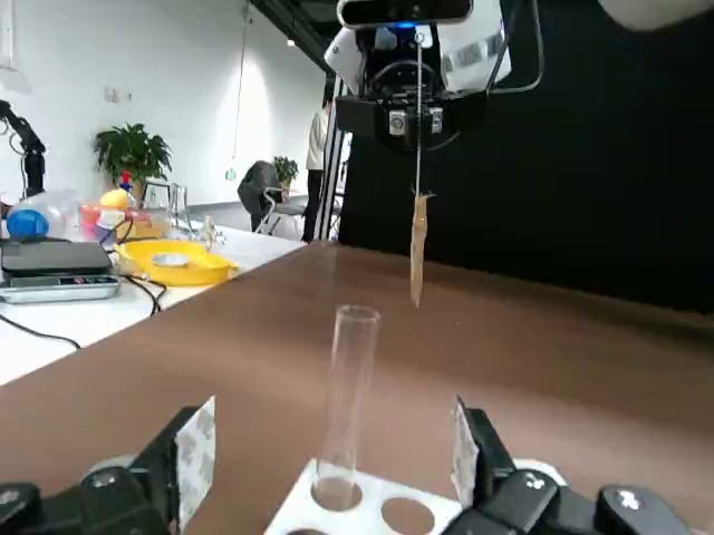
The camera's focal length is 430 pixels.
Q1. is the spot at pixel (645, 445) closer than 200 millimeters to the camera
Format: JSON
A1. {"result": false}

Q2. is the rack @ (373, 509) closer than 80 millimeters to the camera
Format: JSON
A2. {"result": false}

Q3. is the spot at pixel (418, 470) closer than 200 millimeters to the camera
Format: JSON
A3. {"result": false}

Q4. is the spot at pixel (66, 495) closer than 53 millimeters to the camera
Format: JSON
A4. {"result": false}

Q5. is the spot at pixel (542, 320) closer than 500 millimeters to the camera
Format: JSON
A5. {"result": false}

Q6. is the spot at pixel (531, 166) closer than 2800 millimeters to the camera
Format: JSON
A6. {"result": true}

